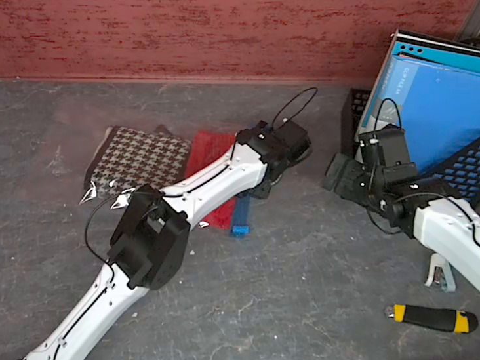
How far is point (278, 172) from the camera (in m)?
0.79
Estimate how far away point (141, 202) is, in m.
0.65
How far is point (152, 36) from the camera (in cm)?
115.3
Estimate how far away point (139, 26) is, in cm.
112.4
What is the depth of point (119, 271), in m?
0.66
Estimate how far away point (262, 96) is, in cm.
122.1
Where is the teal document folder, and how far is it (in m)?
(405, 46), 0.876 m
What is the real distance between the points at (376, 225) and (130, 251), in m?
0.40
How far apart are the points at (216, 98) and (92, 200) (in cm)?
41.4
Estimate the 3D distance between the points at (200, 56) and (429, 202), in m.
0.72
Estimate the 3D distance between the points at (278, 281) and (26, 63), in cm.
81.5
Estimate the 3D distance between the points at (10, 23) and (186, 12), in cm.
42.1
